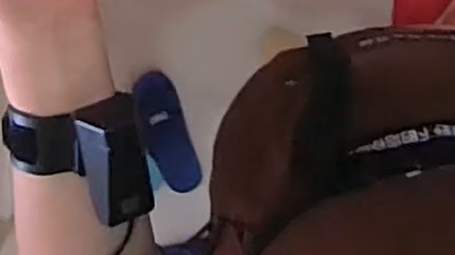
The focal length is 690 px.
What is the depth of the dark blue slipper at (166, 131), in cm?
138.3
